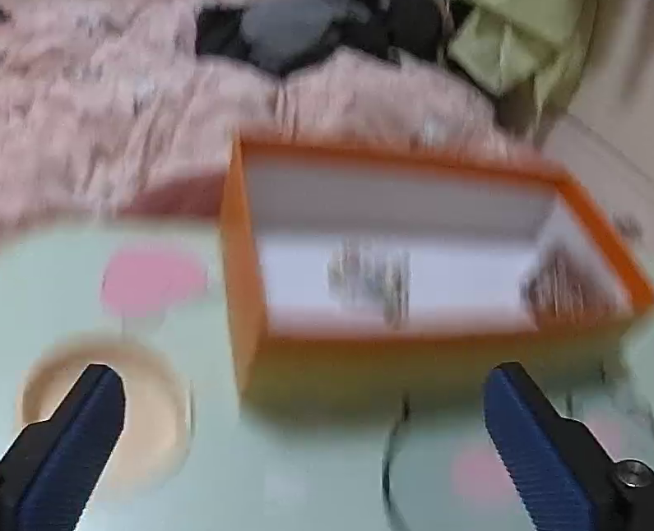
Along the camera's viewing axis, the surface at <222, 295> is 271 mm out.
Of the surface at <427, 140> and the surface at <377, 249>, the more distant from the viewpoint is the surface at <427, 140>.
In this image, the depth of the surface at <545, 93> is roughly 1075 mm.
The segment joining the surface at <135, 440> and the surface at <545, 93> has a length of 1166 mm.
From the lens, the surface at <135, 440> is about 201 mm away.
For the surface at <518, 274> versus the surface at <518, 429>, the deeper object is the surface at <518, 274>.
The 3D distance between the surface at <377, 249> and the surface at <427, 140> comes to 464 mm.
